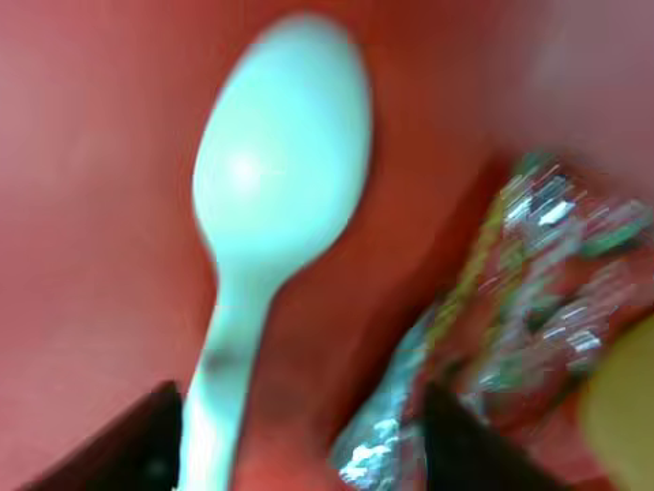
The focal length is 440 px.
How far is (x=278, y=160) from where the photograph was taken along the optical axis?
0.285 ft

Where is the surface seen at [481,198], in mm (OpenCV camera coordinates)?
(36, -11, 105)

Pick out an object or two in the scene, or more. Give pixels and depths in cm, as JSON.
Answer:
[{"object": "white spoon", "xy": [275, 150], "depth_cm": 8.6}, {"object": "red shiny wrapper", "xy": [537, 273], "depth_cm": 10.8}]

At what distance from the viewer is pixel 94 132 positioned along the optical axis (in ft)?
0.282

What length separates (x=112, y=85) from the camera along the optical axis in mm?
83

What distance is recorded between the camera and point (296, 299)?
4.18 inches

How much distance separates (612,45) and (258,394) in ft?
0.378

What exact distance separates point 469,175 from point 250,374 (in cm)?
7.1

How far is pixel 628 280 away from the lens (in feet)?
0.382

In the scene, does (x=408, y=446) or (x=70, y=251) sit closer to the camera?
(x=70, y=251)

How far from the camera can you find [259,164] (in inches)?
3.41

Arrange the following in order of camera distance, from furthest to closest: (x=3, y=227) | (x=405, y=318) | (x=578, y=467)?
1. (x=578, y=467)
2. (x=405, y=318)
3. (x=3, y=227)

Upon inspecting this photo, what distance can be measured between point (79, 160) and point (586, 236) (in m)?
0.116

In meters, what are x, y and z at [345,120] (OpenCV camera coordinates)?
(0.004, -0.024, 0.087)

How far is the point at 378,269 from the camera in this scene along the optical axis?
107 millimetres

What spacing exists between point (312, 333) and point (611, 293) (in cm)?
7.7

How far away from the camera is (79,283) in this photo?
3.78 inches

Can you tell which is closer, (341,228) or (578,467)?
(341,228)
